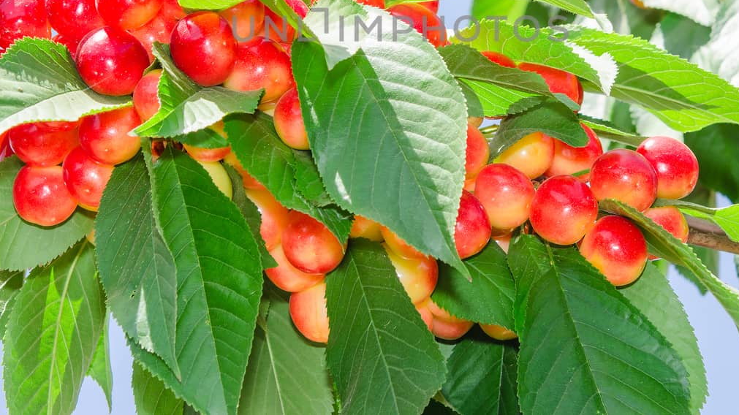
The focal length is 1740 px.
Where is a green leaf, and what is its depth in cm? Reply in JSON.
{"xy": [384, 126], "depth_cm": 49.4}
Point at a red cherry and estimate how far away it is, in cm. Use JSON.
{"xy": [111, 61], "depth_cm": 51.9}
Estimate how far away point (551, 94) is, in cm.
54.1
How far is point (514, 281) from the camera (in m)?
0.550
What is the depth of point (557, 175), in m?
0.564
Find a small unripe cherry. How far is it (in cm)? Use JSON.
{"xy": [615, 249], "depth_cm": 54.5}
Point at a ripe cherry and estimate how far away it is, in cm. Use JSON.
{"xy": [204, 48], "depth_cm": 51.6}
